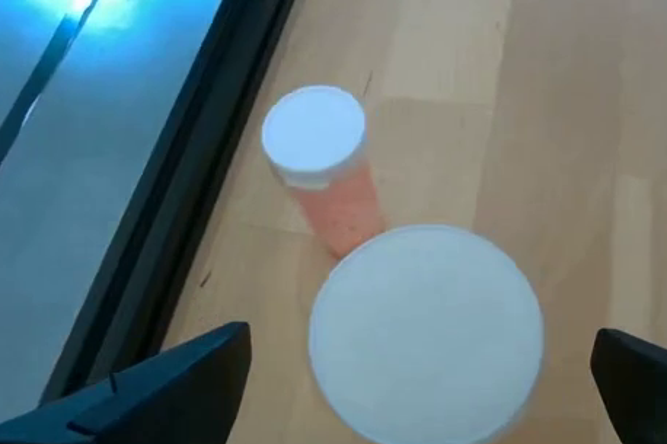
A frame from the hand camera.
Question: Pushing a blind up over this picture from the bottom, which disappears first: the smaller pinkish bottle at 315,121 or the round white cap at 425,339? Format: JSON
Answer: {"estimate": "the round white cap"}

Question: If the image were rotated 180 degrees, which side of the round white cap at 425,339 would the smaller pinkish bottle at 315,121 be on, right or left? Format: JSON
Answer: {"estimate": "right"}

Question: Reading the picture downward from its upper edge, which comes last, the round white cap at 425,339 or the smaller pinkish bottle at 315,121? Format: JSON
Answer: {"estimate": "the round white cap"}

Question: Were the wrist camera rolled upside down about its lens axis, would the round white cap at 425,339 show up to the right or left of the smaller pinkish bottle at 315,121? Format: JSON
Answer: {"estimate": "left"}

